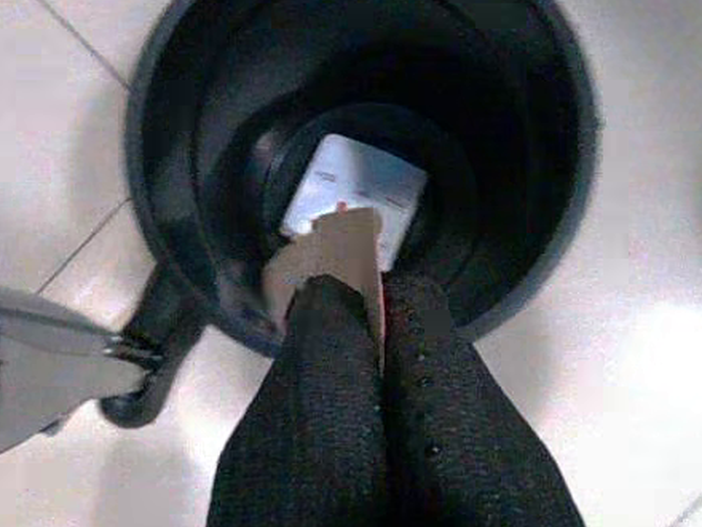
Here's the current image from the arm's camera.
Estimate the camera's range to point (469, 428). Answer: 6.1 cm
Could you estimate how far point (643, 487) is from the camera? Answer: 56.8 cm
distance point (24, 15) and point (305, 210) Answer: 36.1 cm
